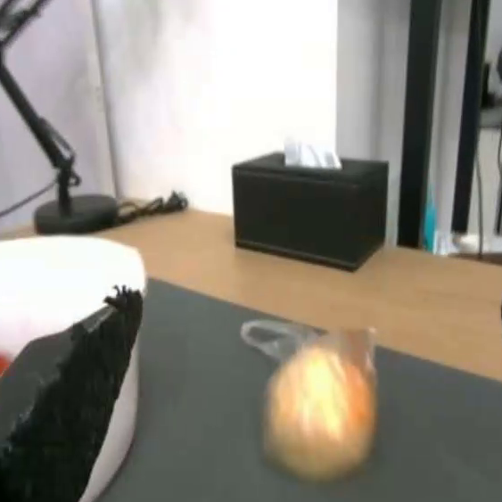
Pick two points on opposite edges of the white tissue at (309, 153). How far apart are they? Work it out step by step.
Actual size ~ 7.9 cm
Edge pixels: (285, 152), (337, 156)
Size in the image = sqrt((337 - 285)**2 + (156 - 152)**2) = 52 px
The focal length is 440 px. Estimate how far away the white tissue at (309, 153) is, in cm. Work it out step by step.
Distance from the camera = focal length * actual size / size in the image = 440 * 7.9 / 52 = 66.8 cm
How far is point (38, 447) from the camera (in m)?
0.077
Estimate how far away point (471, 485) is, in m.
0.286
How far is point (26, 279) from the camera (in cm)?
36.4
